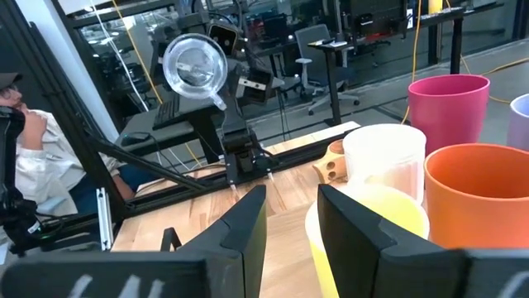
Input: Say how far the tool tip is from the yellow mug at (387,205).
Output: around 140 millimeters
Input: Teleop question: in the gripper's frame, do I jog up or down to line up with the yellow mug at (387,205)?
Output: down
